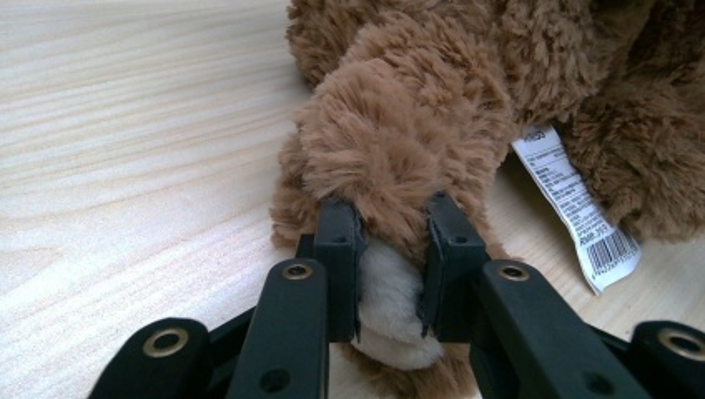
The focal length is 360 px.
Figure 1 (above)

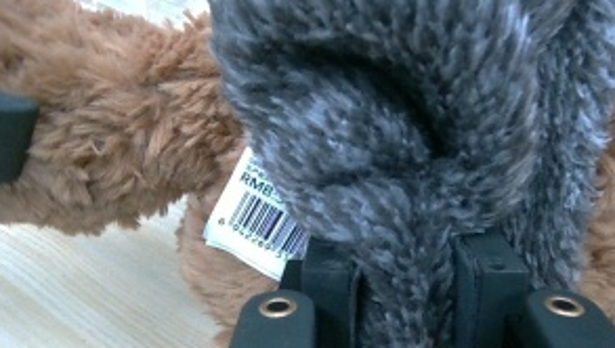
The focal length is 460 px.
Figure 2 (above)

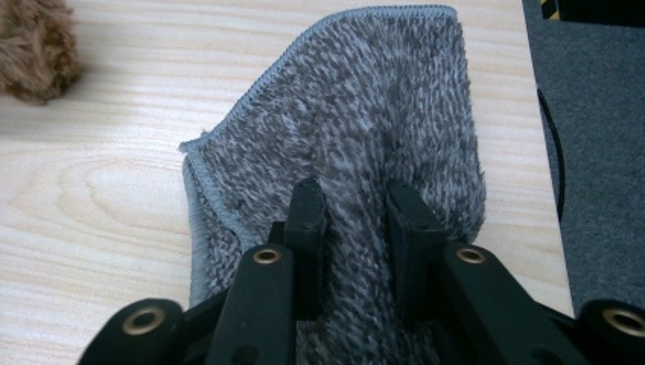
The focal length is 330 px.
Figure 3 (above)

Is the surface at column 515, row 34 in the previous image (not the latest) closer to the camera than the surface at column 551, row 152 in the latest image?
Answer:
Yes
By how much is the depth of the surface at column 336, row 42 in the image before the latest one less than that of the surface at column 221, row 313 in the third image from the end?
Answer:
33 mm
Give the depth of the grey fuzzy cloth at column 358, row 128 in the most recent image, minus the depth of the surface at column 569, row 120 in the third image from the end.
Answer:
-63 mm
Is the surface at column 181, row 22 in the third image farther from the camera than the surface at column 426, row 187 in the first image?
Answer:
Yes
